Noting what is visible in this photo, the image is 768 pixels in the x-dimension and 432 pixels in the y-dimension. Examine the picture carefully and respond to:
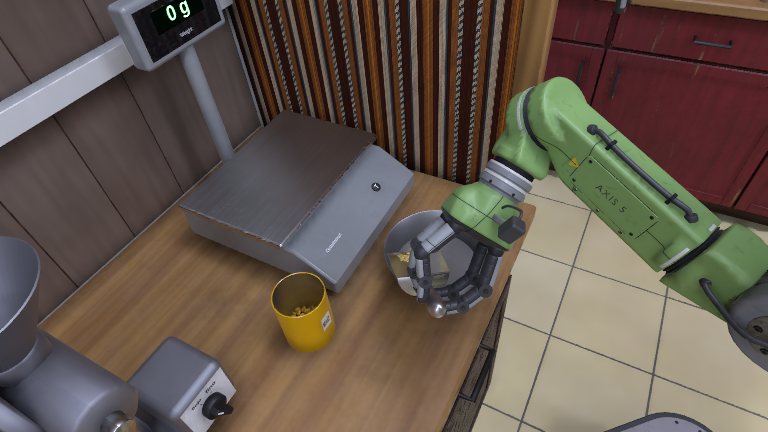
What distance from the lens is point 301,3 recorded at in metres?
0.882

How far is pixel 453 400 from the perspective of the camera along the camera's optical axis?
2.265ft

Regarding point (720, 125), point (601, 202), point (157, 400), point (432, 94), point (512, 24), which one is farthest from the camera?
point (720, 125)

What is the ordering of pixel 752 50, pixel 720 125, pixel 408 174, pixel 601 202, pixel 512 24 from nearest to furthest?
pixel 601 202 → pixel 512 24 → pixel 408 174 → pixel 752 50 → pixel 720 125

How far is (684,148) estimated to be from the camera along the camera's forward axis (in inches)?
71.30

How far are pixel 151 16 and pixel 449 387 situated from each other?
2.278ft

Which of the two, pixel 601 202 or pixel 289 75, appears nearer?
pixel 601 202

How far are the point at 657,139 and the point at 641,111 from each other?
136 millimetres

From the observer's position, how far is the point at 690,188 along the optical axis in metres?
1.908

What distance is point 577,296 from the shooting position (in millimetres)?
1773

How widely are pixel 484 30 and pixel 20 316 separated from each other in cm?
68.7

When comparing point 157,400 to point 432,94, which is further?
point 432,94

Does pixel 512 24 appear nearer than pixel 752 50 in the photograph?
Yes

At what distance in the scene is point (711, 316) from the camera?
5.505 ft

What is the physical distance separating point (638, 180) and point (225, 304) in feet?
2.137

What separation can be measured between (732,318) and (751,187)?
67.45 inches

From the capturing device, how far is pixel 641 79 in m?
1.717

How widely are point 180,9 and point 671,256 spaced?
29.58 inches

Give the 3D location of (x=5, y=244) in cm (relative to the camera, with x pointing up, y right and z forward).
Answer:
(-2.7, -36.3, 46.1)

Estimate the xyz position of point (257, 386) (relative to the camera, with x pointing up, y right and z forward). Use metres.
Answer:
(-0.253, -0.188, 0.714)

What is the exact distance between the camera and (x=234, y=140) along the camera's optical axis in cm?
111.1

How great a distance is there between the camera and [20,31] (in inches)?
26.30

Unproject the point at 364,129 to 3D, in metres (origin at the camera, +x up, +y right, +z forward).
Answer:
(0.185, -0.042, 1.027)
